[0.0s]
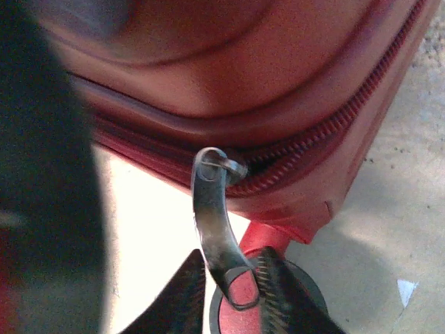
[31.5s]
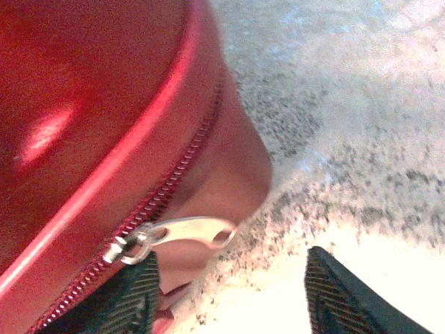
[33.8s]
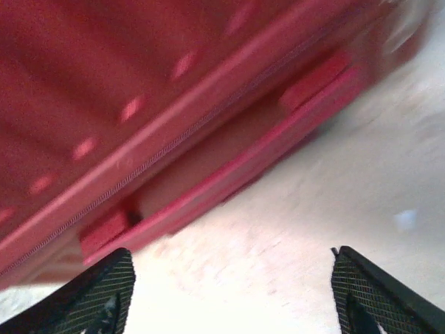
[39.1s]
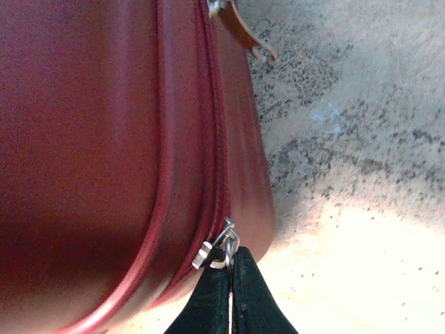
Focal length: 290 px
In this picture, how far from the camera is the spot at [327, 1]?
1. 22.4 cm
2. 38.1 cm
1

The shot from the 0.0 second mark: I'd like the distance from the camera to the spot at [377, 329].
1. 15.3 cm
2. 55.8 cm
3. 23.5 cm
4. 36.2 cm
1

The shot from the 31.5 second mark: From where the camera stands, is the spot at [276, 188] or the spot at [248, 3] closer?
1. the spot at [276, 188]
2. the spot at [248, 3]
1

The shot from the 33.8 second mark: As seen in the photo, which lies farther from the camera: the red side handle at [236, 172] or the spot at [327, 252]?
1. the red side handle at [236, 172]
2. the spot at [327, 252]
2

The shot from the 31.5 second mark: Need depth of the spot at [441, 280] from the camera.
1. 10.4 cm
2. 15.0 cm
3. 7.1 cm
2

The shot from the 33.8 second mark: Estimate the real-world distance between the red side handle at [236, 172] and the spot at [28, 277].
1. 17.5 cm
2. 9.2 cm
1

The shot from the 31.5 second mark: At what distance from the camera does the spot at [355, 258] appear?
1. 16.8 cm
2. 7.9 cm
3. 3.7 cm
1

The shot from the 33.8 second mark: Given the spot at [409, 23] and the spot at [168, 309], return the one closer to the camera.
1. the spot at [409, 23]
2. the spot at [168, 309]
1

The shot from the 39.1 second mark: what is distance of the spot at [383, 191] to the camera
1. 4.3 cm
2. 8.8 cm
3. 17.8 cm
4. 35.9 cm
3

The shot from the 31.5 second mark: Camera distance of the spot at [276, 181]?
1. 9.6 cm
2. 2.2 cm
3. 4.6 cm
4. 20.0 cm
4

